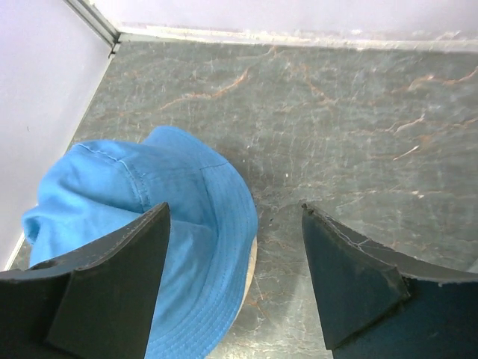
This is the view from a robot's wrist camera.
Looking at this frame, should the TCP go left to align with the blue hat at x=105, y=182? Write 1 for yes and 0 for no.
1
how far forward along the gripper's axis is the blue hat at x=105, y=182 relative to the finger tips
Roughly 5.0 cm ahead of the tips.
